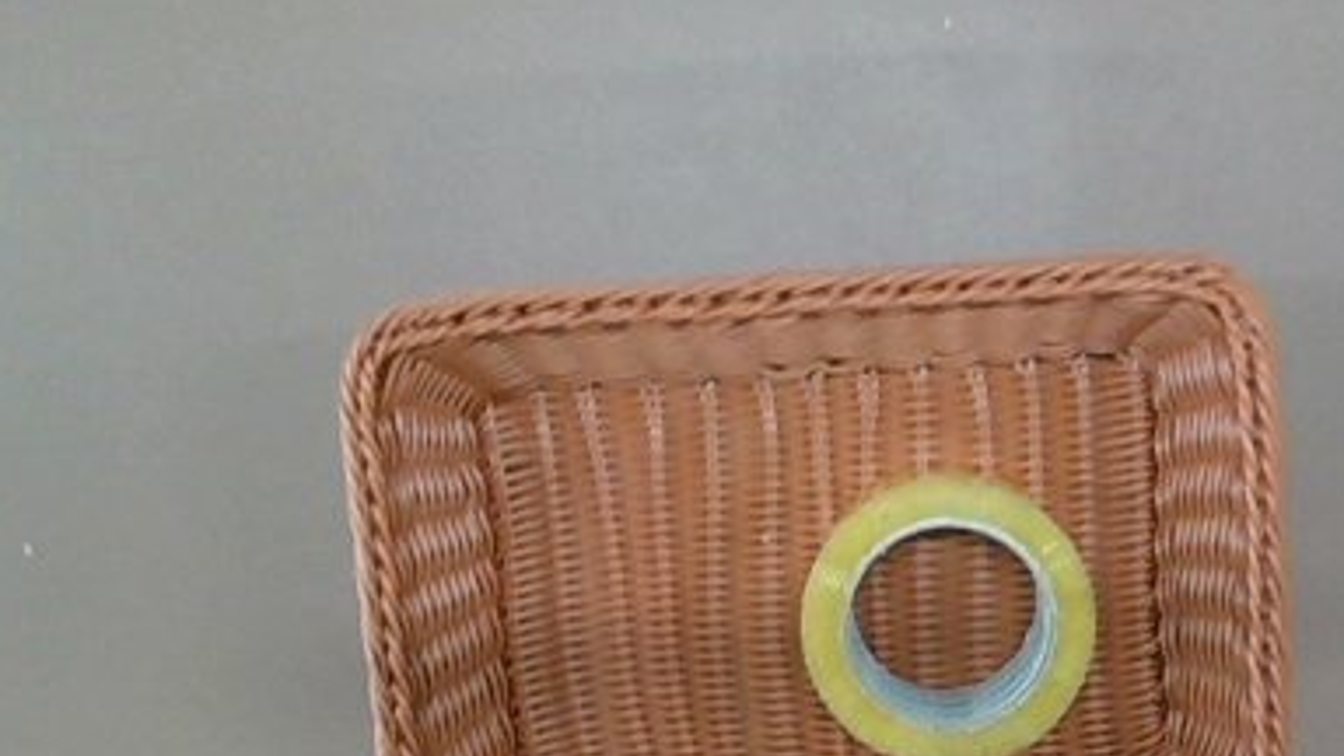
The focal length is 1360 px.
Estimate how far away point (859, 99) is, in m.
0.54
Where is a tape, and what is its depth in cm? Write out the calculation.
Position in the image: (995, 715)
Edges: (803, 623), (1093, 623)
Span in the image = 1093 - 803 = 290 px
Actual span ≈ 10.8 cm
Distance from the camera = focal length · actual span / span in the image = 1360 · 10.8 / 290 = 50.6 cm
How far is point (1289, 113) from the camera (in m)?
0.54
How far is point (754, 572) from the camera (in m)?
0.56
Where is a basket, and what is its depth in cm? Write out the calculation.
Position in the image: (607, 484)
Edges: (366, 620), (1278, 566)
Span in the image = √((1278 - 366)² + (620 - 566)²) = 914 px
Actual span ≈ 33.8 cm
Distance from the camera = focal length · actual span / span in the image = 1360 · 33.8 / 914 = 50.3 cm
